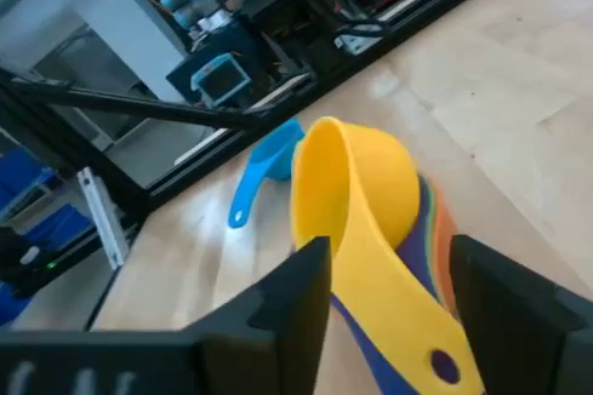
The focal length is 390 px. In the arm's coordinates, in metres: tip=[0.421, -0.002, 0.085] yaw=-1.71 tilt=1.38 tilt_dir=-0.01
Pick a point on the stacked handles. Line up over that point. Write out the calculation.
Stacked handles: at (388, 309)
Going straight down, the gripper lands at: (421, 291)
Offset right in the picture: about -0.012 m
Offset up in the picture: about 0.000 m
Picture right, in the arm's axes = (cos(yaw), sin(yaw)) = (cos(-1.71), sin(-1.71)) = (-0.139, -0.990)
Picture up, in the arm's axes = (-sin(yaw), cos(yaw)) = (0.990, -0.139)
Move = offset right * picture right + offset up * picture up = -0.012 * (-0.139, -0.990) + 0.000 * (0.990, -0.139) = (0.002, 0.012) m
Target = tip + move = (0.421, -0.002) + (0.002, 0.012) = (0.423, 0.010) m
Distance to move = sqrt(0.002^2 + 0.012^2) = 0.012 m
Already lined up (within 0.02 m)? 0.012 < 0.02, so yes
